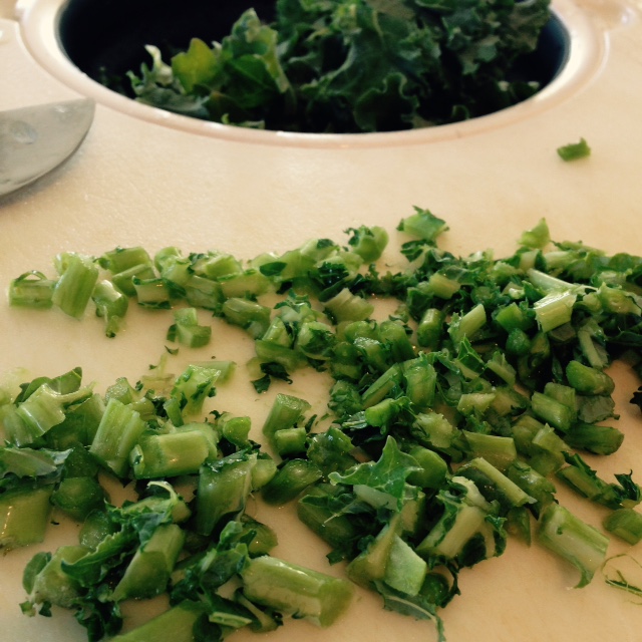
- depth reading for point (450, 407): 232 mm.
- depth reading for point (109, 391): 229 mm.
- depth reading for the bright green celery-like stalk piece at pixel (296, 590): 197 mm.
